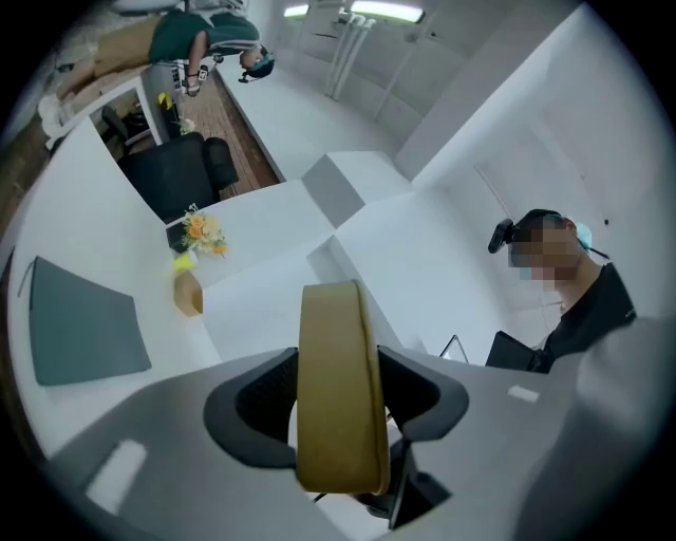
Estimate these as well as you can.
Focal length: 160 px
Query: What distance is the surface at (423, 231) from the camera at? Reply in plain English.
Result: Seen from the camera, the surface at (423, 231) lies at a depth of 114.6 centimeters.
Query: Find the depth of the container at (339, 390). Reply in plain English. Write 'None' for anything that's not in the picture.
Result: The z-distance from the camera to the container at (339, 390) is 7.3 centimeters.
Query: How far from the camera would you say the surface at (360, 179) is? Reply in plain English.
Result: From the look of it, the surface at (360, 179) is 80.5 centimeters from the camera.
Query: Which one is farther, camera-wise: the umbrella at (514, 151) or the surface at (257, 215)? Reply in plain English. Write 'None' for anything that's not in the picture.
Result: None
